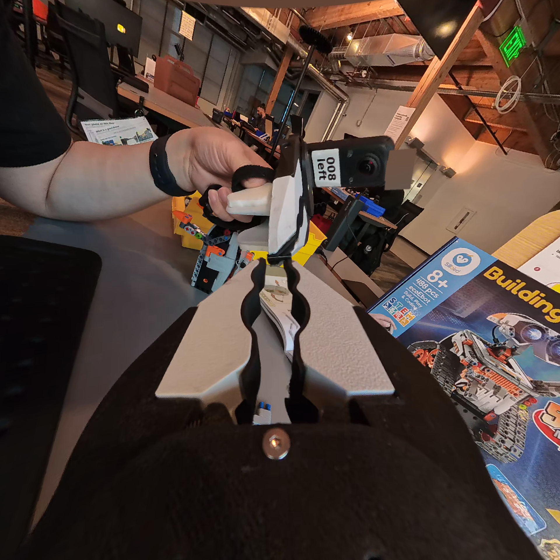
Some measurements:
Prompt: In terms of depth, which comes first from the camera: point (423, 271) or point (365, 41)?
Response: point (423, 271)

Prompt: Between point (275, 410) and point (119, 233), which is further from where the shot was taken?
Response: point (119, 233)

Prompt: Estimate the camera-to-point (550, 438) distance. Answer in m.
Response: about 0.239m

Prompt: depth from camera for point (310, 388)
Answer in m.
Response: about 0.071m

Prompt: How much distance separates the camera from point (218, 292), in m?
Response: about 0.103m

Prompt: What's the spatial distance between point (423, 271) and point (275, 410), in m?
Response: about 0.305m

